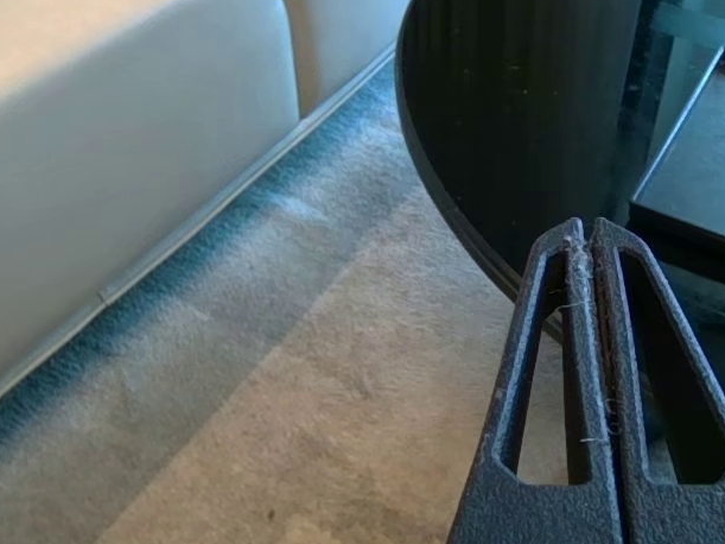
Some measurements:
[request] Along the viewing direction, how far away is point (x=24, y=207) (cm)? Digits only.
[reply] 79.4
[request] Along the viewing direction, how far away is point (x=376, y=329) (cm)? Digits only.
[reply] 104.9
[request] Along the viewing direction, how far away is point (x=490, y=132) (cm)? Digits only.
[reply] 60.5
